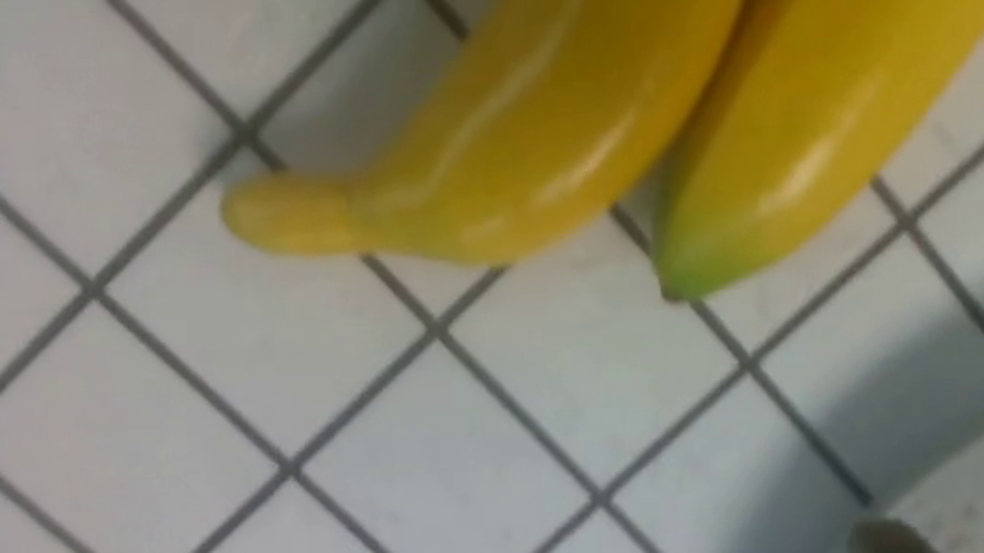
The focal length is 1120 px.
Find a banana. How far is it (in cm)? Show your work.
Position in the image: (585, 71)
Edge pixels: (468, 47), (606, 207)
Size in the image = sqrt((606 - 468)^2 + (207 - 47)^2) = 211 px
Real size ≈ 3.4 cm
Distance from the camera = focal length * real size / size in the image = 1120 * 3.4 / 211 = 18.0 cm
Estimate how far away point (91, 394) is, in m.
0.212
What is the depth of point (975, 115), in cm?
22.2
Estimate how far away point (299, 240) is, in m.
0.200
